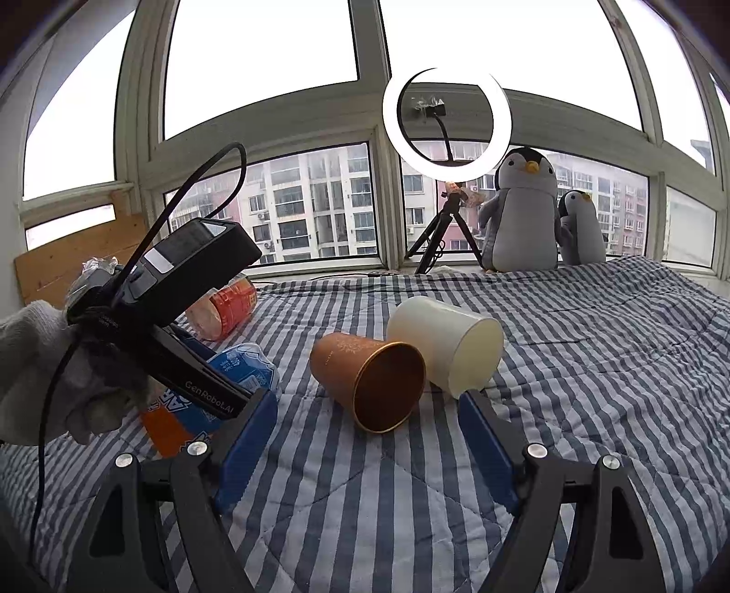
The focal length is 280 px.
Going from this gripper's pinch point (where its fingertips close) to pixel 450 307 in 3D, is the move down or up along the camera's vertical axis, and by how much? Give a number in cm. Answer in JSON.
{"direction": "up", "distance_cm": 4.4}

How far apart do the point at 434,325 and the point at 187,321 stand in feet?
1.454

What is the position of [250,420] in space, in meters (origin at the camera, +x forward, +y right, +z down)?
(0.088, -0.040, 0.037)

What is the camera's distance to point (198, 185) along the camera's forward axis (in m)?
0.630

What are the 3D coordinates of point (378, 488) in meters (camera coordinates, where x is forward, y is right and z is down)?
(0.157, 0.008, 0.111)

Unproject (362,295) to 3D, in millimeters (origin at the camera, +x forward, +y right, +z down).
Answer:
(475, -4, -35)

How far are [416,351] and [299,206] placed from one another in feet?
1.884

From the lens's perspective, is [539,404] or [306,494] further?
[539,404]

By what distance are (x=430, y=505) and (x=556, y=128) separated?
0.765m

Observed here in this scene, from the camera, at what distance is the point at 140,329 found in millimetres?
105

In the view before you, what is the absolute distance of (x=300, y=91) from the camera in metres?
0.475

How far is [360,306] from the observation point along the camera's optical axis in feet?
1.416

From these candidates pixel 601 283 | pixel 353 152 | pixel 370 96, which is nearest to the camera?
pixel 601 283

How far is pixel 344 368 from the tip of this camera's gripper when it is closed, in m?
0.070

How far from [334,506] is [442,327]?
0.501 ft

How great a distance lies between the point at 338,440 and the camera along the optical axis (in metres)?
0.201

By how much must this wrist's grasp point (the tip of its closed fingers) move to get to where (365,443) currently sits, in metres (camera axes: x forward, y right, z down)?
(0.067, -0.001, 0.059)

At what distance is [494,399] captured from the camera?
0.217 meters

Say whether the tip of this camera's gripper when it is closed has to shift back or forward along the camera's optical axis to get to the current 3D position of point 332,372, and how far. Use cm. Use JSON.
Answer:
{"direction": "forward", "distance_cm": 8.0}

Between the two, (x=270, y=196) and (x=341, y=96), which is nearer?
(x=341, y=96)

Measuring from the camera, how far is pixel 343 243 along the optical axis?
688mm

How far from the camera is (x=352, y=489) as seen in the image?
0.158 meters

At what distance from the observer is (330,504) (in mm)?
148

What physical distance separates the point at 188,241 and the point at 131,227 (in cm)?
71.8

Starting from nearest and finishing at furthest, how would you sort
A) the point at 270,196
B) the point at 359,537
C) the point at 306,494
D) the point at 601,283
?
the point at 359,537 < the point at 306,494 < the point at 601,283 < the point at 270,196

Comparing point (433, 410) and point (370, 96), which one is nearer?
point (433, 410)

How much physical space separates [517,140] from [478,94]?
13.9cm
